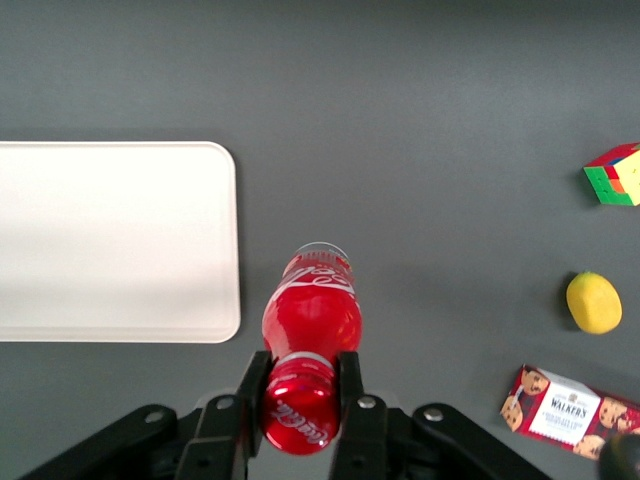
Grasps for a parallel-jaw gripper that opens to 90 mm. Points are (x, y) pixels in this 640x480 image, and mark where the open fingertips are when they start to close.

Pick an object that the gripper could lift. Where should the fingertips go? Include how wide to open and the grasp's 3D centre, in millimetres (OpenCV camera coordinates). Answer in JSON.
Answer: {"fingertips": [[566, 328], [605, 272]], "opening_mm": 89, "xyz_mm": [348, 80, 509]}

